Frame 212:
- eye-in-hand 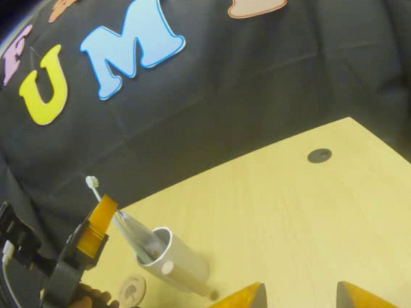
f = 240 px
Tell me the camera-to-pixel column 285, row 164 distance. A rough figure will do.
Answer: roughly 51 cm
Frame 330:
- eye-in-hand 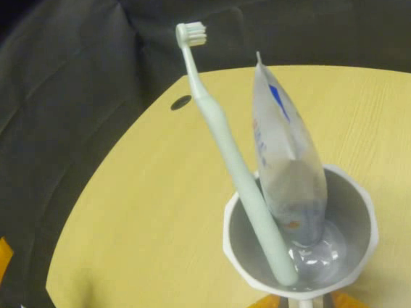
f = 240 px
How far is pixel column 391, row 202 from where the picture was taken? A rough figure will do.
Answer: roughly 17 cm
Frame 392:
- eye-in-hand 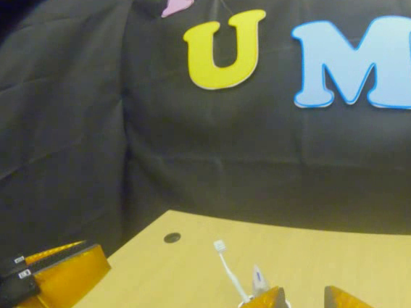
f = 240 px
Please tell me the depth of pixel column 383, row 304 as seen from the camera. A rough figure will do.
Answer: roughly 18 cm
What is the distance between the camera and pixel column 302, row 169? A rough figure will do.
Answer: roughly 43 cm
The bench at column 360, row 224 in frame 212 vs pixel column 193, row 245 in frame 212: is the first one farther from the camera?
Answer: no
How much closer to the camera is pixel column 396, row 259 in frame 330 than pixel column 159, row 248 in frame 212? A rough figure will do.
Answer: 20 cm
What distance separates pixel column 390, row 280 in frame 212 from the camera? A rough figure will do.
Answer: roughly 16 cm
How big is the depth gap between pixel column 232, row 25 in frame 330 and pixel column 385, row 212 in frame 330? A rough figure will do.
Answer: roughly 43 cm
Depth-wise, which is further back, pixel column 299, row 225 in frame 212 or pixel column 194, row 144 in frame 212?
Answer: pixel column 194, row 144 in frame 212
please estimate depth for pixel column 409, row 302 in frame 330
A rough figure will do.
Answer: roughly 9 cm
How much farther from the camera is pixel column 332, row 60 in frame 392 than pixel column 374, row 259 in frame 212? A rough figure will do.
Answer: 12 cm
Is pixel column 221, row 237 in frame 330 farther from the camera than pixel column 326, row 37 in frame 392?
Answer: no
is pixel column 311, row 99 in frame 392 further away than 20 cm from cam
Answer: yes
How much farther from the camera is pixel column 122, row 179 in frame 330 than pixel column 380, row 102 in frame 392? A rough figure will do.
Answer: 18 cm
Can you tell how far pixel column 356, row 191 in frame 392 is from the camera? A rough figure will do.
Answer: roughly 37 cm
